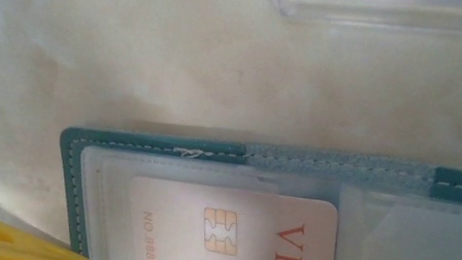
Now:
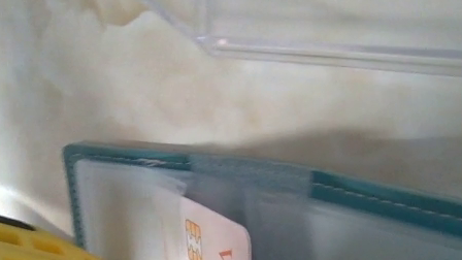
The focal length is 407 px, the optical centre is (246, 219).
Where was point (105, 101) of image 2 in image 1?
[122, 73]
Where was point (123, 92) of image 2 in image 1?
[148, 61]
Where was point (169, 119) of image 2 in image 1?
[213, 95]
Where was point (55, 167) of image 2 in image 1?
[42, 156]
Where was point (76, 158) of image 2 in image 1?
[81, 145]
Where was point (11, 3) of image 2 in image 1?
out of view
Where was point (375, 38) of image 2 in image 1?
out of view
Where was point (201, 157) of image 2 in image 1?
[256, 141]
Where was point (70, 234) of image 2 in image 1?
[61, 238]
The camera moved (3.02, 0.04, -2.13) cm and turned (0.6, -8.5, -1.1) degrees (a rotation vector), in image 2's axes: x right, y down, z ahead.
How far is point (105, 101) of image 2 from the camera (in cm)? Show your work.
Match in image 1: (122, 73)
Lens distortion: small
With the camera's turn undone = (122, 73) rotated by (-0.6, 8.5, 1.1) degrees = (189, 81)
Disparity in x = 189 - 105 = 84 px
Pixels from centre = 189 - 246 = -57 px
Depth = (focal length * move right - pixels from centre * move ahead) / disparity = (407 * 3.02 - (-57) * (-2.13)) / 84 = (1229.14 - 121.41) / 84 = 1107.73 / 84 = 13.2 cm
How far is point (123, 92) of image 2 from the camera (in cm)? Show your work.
Match in image 1: (148, 61)
Lens distortion: small
With the camera's turn undone = (148, 61) rotated by (-0.6, 8.5, 1.1) degrees = (213, 68)
Disparity in x = 213 - 123 = 90 px
Pixels from centre = 213 - 246 = -33 px
Depth = (focal length * move right - pixels from centre * move ahead) / disparity = (407 * 3.02 - (-33) * (-2.13)) / 90 = (1229.14 - 70.29) / 90 = 1158.85 / 90 = 12.9 cm
